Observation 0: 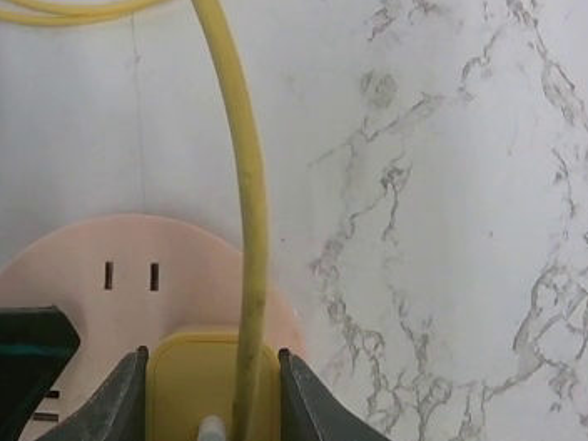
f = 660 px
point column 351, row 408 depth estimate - 8.7 inches
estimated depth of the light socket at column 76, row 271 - 6.8 inches
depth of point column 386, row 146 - 9.0 inches
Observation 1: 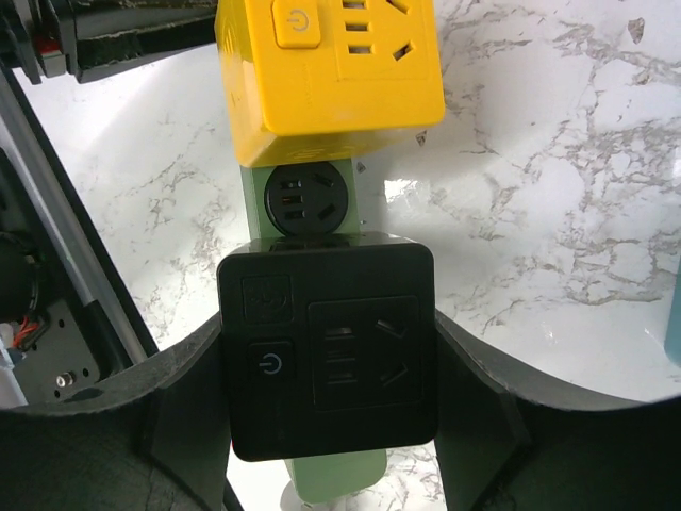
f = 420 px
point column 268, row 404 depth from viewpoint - 4.6 inches
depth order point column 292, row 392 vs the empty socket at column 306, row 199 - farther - the empty socket at column 306, row 199
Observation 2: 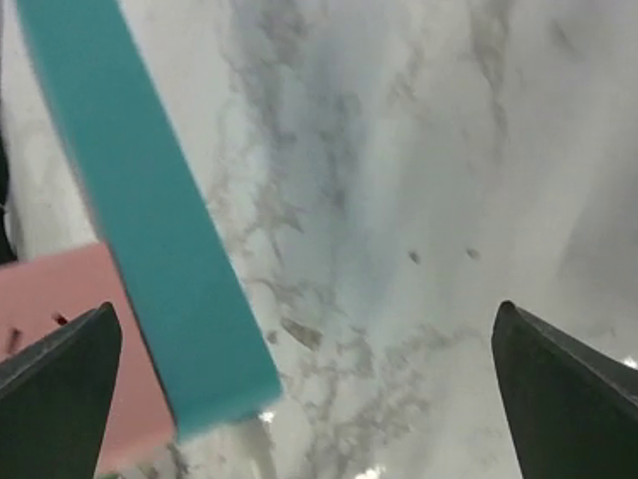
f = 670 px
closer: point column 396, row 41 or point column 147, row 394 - point column 147, row 394
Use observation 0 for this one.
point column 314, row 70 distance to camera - 8.9 inches
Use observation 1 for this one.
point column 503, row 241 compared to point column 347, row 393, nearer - point column 347, row 393
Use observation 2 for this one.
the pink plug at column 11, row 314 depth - 6.8 inches
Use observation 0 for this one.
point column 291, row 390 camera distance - 4.6 inches
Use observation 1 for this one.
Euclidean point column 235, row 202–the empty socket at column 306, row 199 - 3.4 inches
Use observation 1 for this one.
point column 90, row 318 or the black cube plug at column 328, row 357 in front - the black cube plug at column 328, row 357
